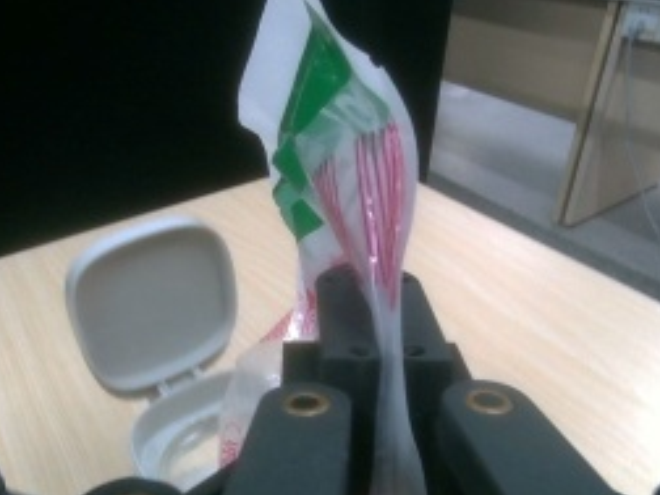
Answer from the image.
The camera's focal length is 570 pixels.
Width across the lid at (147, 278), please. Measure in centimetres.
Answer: I'd say 7.3 centimetres.
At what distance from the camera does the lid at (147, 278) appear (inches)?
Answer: That's 9.6 inches.
